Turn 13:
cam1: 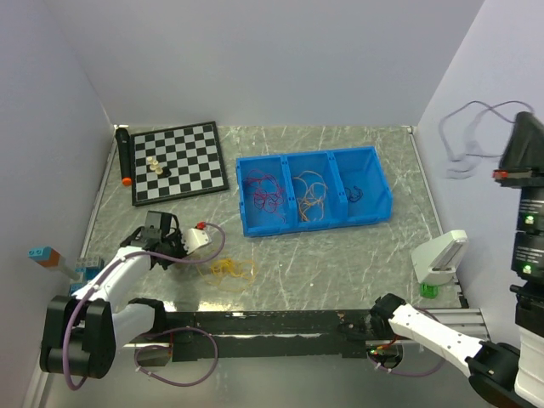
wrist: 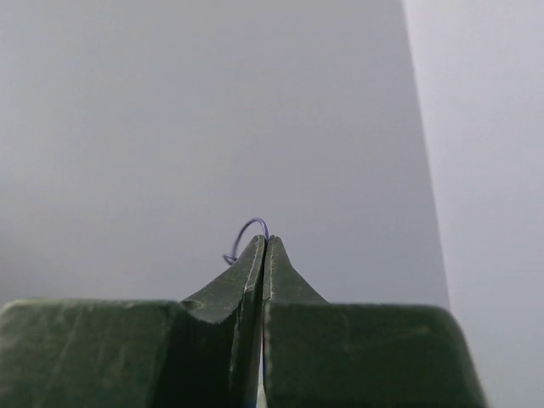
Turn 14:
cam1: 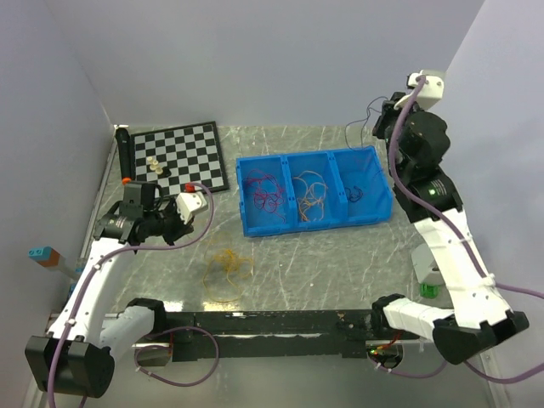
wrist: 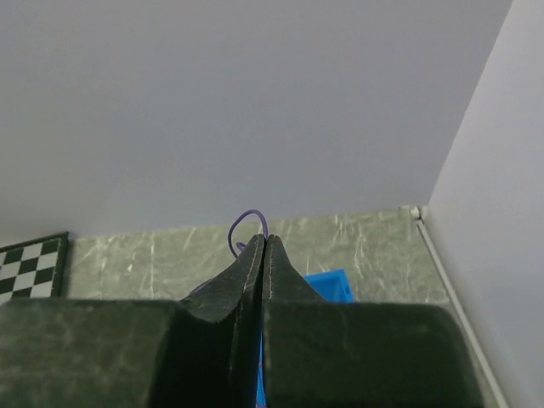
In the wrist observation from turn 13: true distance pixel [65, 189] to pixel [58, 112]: 18.1 cm
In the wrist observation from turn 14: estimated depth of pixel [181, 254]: 69.0 cm
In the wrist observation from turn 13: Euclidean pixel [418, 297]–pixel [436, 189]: 28.2 cm
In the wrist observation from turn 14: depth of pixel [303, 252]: 67.7 cm
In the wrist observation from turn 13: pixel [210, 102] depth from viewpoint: 71.2 cm
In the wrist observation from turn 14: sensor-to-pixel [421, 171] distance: 66.2 cm
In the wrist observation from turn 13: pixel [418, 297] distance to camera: 83.0 cm
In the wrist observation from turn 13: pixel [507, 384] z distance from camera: 61.0 cm
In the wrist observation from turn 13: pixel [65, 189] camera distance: 80.3 cm
